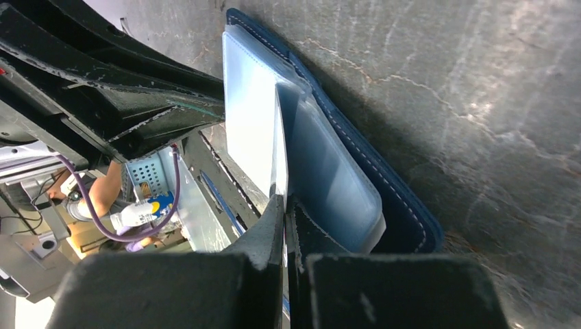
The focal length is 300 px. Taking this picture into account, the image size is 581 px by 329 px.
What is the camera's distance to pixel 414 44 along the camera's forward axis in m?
0.09

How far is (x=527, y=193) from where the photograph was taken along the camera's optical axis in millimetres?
74

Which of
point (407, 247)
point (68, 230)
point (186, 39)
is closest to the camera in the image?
point (407, 247)

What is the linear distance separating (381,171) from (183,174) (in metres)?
0.48

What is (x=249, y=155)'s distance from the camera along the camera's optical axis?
0.17 meters

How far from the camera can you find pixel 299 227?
0.10 metres

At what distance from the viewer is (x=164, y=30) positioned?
0.34 meters

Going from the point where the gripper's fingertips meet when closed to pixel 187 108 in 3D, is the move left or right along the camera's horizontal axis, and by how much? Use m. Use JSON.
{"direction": "left", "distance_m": 0.063}

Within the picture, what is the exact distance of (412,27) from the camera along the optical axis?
0.282 feet

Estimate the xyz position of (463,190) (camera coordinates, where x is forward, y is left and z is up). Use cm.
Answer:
(8.9, -5.3, -0.7)

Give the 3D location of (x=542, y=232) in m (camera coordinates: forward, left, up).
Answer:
(0.074, -0.064, -0.017)

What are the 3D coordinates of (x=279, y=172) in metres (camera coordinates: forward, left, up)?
(0.134, 0.004, -0.003)

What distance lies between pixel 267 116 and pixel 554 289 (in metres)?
0.12

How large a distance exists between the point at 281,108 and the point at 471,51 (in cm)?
7.4

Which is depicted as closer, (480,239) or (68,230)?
(480,239)

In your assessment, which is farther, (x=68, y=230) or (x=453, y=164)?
(x=68, y=230)

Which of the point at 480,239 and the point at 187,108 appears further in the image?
the point at 187,108

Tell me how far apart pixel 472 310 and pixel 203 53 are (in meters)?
0.26

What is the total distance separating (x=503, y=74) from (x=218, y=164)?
0.28m

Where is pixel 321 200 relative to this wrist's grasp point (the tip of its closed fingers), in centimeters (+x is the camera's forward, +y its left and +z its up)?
(-2.6, -1.5, 0.2)

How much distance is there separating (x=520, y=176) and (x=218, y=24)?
195mm

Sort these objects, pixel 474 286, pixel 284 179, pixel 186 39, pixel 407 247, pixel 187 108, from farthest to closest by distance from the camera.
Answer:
pixel 186 39 → pixel 187 108 → pixel 284 179 → pixel 407 247 → pixel 474 286

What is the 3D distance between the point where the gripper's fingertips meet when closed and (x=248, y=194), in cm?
12.2

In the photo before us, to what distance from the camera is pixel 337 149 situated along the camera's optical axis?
4.36 inches

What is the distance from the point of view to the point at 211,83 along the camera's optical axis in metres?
0.20

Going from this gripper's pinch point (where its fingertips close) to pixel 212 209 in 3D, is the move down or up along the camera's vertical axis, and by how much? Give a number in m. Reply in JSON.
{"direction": "down", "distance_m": 0.043}

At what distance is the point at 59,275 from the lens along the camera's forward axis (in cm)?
75.1
